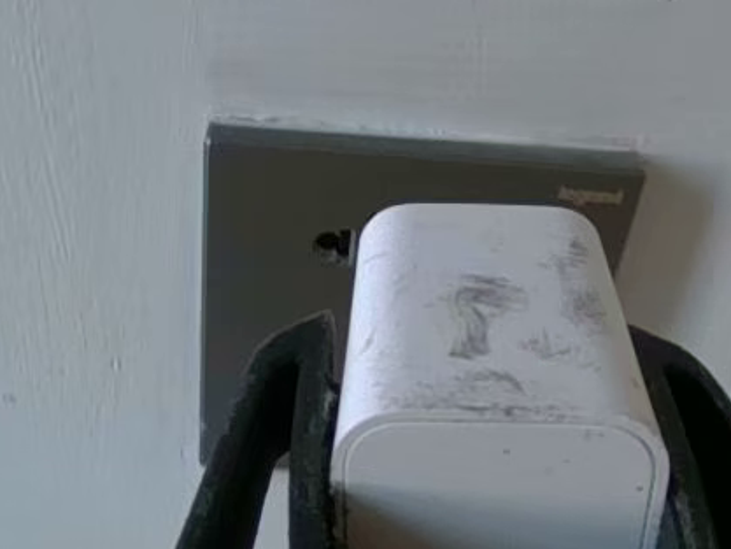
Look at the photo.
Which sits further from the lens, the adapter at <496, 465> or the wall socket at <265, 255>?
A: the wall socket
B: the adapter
A: the wall socket
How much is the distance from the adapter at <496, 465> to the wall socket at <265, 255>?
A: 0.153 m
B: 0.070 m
A: 0.153 m
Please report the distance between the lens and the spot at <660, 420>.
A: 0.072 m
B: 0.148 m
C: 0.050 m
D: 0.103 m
D: 0.103 m
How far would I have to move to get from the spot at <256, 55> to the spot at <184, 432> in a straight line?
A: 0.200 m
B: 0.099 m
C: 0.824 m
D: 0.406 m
B: 0.099 m
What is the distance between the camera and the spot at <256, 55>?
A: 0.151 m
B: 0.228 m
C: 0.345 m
B: 0.228 m
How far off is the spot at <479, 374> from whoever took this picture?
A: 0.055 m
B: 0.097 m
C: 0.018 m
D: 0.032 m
B: 0.097 m
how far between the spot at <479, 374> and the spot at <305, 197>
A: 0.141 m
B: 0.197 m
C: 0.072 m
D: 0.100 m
A: 0.141 m
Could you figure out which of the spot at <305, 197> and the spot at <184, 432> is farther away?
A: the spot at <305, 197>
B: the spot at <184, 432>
B: the spot at <184, 432>
